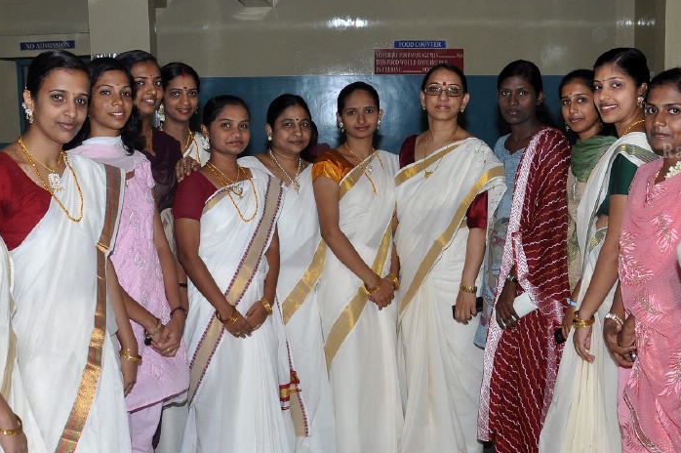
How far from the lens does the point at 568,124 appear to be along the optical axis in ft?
11.0

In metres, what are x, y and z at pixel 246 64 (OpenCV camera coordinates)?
(-0.86, -1.48, 8.54)

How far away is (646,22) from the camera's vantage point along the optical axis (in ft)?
25.1

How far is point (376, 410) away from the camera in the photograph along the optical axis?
3856mm

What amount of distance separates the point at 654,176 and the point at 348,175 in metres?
1.47

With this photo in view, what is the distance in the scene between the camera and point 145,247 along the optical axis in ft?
10.5

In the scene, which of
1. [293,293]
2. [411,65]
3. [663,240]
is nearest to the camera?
[663,240]

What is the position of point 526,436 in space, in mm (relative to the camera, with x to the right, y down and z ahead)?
(722, 817, 3496)

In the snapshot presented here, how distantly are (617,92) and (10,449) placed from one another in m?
2.18

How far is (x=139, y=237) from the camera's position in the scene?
319cm

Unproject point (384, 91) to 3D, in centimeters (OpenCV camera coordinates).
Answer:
(41, -123, 842)

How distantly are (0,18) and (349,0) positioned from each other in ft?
10.3

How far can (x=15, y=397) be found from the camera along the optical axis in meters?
2.27

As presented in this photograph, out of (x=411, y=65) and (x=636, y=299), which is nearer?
(x=636, y=299)

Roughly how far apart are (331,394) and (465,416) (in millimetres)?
579

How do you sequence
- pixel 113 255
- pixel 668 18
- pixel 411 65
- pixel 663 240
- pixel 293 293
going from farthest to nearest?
pixel 411 65
pixel 668 18
pixel 293 293
pixel 113 255
pixel 663 240

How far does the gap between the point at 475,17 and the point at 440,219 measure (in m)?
5.07

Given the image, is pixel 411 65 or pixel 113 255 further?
pixel 411 65

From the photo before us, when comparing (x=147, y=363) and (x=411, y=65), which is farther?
(x=411, y=65)

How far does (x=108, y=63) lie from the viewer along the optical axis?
3104mm

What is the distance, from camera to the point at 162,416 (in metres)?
3.93

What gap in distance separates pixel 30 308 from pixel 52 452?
0.39 meters

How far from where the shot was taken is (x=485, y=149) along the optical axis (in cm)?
376
